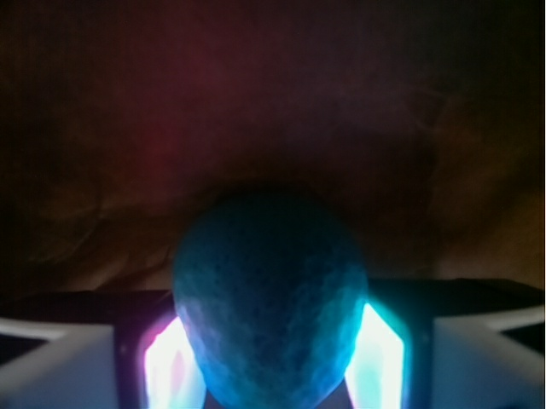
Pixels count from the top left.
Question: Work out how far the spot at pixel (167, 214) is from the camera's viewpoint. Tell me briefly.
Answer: The camera is 0.075 meters from the spot at pixel (167, 214).

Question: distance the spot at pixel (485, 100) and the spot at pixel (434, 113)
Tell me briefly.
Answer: 0.015 meters or so.

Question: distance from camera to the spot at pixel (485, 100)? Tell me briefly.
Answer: Looks like 0.067 meters.

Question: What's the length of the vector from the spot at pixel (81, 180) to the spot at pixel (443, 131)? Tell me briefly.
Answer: The distance is about 0.094 meters.

